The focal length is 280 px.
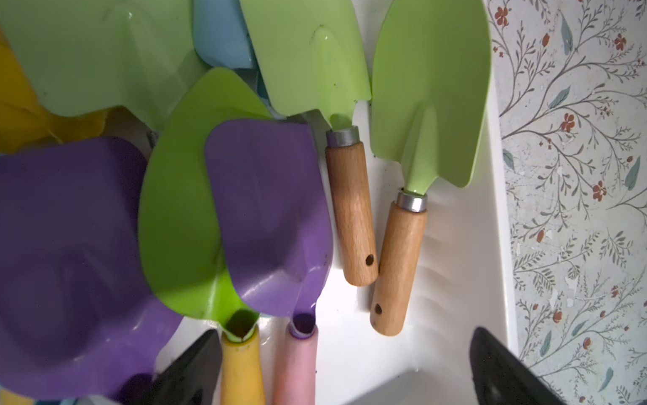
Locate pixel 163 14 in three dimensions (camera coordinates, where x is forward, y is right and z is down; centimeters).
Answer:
(12.4, -6.9, -7.7)

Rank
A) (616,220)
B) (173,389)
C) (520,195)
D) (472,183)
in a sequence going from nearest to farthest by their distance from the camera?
(173,389) → (472,183) → (520,195) → (616,220)

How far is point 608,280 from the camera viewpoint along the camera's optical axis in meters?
0.265

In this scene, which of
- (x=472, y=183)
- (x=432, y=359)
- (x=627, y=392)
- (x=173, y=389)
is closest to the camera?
(x=173, y=389)

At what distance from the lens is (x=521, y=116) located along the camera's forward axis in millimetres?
209

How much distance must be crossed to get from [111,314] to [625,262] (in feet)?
1.364

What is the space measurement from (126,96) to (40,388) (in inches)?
4.05

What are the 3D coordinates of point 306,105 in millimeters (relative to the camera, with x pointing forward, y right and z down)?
(137, -8, -45)

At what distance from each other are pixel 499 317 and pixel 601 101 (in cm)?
22.8

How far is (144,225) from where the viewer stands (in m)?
0.116

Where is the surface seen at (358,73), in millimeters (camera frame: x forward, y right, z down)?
(150, 19, -66)

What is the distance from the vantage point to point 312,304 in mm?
148

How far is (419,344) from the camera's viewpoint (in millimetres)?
204

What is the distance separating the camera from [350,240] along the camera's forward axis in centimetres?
15.9

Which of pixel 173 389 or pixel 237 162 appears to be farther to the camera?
pixel 237 162

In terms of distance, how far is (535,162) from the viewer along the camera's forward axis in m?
0.219

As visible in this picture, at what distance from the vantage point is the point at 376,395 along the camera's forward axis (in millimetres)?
206

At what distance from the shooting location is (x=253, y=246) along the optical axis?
0.398 ft

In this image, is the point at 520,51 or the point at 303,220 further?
the point at 520,51

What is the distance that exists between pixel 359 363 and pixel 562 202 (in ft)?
0.703

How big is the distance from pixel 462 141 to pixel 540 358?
0.802ft

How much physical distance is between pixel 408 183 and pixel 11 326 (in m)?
0.167

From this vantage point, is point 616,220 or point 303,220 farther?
point 616,220
